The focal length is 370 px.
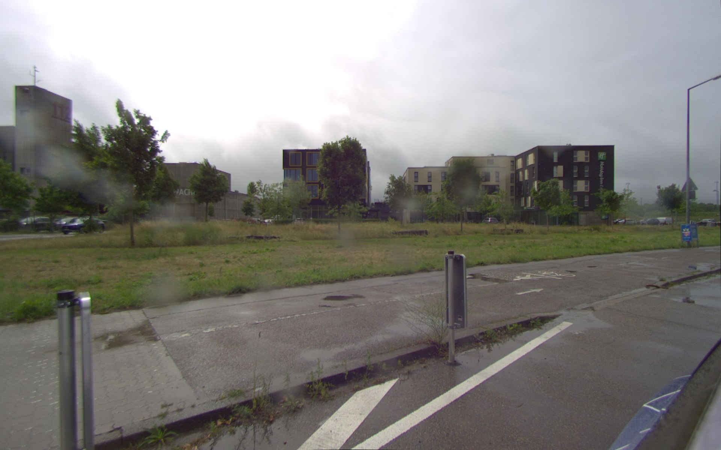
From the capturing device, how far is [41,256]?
1310 centimetres

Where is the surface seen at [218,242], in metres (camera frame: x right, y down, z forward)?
(-7.46, 1.16, 20.22)

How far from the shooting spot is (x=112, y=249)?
1608 cm

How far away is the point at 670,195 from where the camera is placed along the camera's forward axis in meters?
47.6

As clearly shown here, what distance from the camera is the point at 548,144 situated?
77617 millimetres

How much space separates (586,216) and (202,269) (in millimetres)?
85274

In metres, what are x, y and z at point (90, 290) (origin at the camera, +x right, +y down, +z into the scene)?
(-4.98, 1.27, 6.99)

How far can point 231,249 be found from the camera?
1620 cm

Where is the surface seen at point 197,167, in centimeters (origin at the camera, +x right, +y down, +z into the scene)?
(-2211, -723, 5222)

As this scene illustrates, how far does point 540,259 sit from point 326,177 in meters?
17.2

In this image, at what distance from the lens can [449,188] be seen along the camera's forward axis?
1294 inches

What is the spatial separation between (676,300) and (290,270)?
7860 mm

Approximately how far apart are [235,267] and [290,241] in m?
10.7

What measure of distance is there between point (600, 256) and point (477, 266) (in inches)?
257

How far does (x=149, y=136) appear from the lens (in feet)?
64.1

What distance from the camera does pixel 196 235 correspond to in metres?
19.9

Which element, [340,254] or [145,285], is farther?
[340,254]

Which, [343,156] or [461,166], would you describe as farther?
[461,166]

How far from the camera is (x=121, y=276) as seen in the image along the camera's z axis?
29.0 feet

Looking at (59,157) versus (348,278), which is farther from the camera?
(59,157)

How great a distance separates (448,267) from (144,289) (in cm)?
736

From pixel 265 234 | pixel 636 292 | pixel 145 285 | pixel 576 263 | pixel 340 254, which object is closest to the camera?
pixel 145 285

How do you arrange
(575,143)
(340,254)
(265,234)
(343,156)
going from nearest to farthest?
(340,254) → (265,234) → (343,156) → (575,143)
